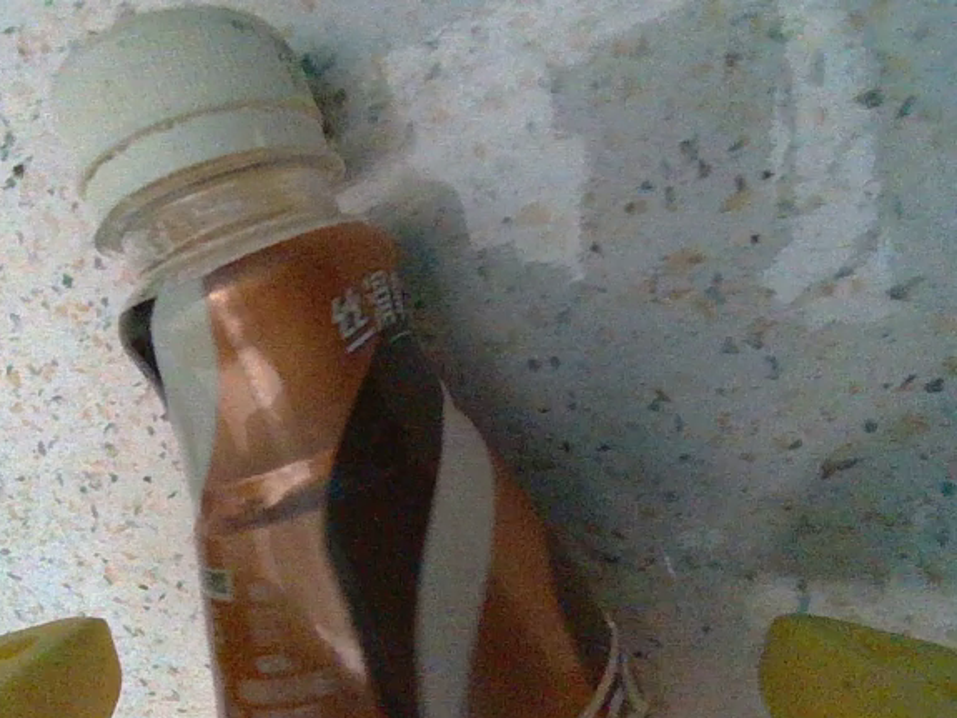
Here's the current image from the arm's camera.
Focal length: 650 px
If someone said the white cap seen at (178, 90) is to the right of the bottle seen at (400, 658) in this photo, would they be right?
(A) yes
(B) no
(B) no
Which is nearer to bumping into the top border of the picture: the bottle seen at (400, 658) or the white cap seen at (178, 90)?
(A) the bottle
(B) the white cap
(B) the white cap
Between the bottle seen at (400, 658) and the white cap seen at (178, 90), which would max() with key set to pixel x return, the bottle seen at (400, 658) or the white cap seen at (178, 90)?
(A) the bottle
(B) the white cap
(A) the bottle
